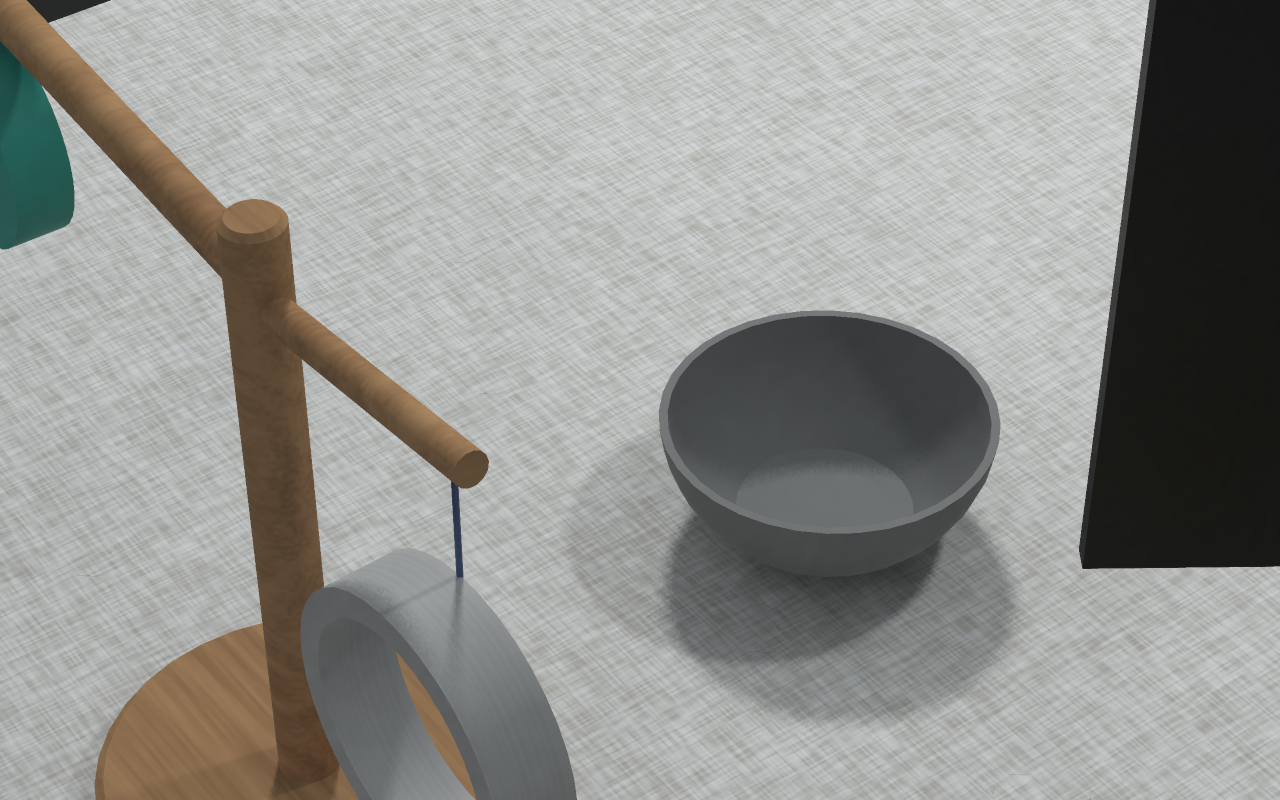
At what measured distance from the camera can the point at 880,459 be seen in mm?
1042

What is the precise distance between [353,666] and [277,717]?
0.309 feet

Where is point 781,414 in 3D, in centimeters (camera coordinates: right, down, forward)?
(5.0, 0.5, 104.7)

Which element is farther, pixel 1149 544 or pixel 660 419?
pixel 660 419

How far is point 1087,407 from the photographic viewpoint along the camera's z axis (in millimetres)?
1072

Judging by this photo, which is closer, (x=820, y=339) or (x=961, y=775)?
(x=961, y=775)

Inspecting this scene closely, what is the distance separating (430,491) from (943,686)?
0.195 meters

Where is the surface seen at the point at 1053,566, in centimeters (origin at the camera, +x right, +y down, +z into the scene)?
(14.0, 5.6, 100.9)

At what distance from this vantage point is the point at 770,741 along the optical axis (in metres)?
0.948

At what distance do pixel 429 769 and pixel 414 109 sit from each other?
447 mm

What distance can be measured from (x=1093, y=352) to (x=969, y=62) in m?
0.191

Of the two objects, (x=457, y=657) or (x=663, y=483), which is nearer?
(x=457, y=657)

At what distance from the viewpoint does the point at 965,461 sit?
1.014 meters

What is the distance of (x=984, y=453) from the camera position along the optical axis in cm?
99.7

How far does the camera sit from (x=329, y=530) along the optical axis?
1.023 m

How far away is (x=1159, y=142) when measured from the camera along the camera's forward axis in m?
0.752

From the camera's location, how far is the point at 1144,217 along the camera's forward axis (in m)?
0.768

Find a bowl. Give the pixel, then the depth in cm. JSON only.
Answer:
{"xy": [828, 439], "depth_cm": 104.8}
